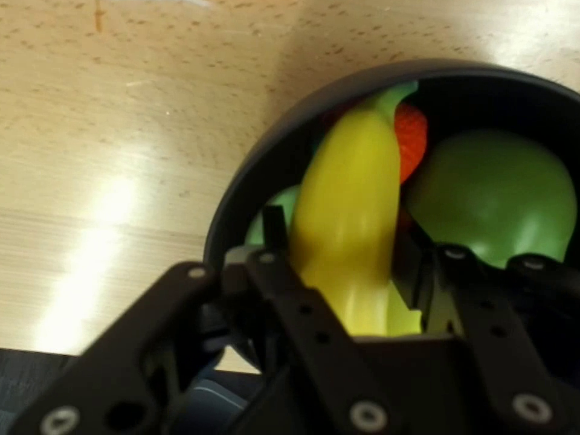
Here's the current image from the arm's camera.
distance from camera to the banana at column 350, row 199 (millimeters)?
147
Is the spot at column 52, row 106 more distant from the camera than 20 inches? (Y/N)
N
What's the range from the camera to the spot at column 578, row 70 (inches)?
7.6
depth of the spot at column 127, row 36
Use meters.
0.180
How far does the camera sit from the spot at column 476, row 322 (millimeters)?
92
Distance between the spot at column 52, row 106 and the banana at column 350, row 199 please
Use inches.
5.6
